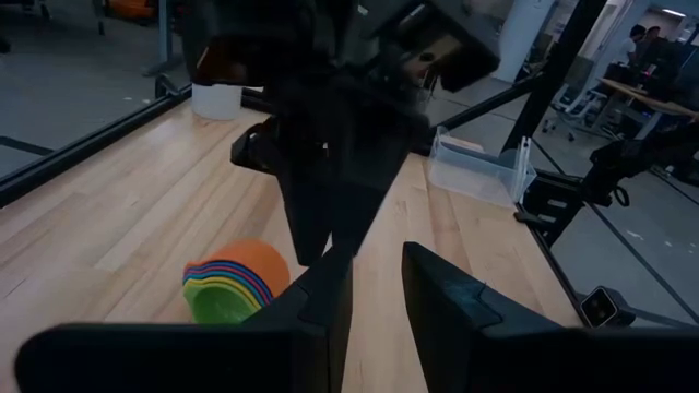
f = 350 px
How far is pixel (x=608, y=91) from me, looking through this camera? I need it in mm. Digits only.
4446
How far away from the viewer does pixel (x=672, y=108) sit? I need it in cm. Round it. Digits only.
385
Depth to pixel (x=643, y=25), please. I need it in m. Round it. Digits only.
4.34
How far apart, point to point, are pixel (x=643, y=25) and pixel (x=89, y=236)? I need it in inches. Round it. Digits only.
236
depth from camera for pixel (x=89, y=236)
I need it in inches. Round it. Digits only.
15
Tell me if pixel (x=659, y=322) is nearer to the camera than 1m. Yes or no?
no
